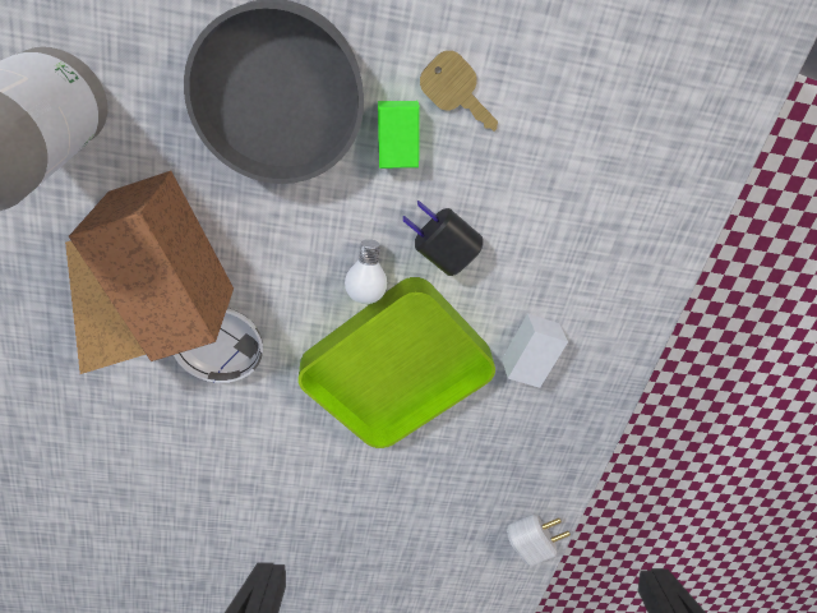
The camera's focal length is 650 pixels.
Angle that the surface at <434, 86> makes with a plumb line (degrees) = 90
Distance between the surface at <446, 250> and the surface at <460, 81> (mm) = 94
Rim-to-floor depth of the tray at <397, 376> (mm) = 17
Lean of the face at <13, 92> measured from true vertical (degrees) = 0
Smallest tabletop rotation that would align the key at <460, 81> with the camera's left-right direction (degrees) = 44
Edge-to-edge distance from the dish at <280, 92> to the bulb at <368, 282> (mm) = 51
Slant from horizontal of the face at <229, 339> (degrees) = 0
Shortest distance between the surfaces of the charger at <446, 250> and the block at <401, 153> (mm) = 22
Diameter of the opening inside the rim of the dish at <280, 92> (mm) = 85
